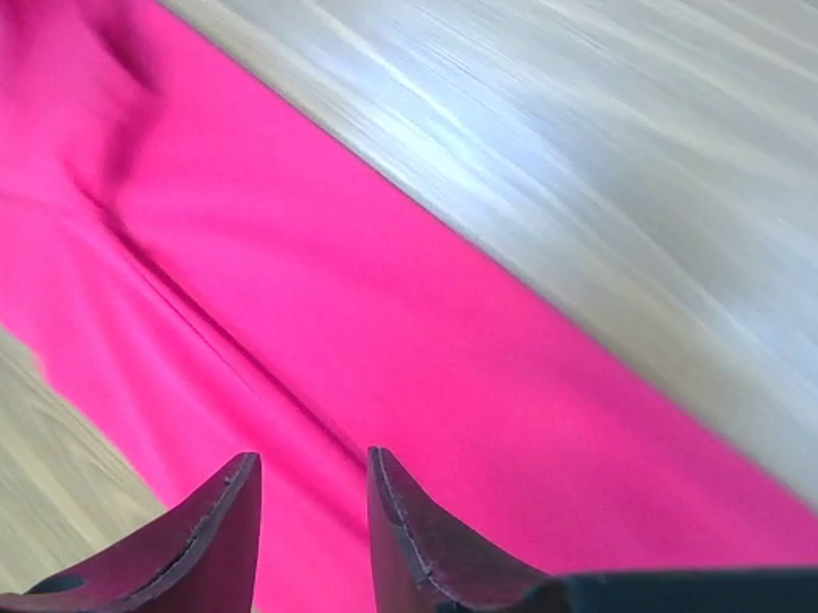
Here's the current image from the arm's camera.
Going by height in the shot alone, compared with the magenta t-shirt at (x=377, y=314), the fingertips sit lower.
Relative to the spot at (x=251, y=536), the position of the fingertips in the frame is higher.
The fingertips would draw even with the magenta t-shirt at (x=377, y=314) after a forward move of 0.11 m.
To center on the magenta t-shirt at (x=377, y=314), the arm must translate right.
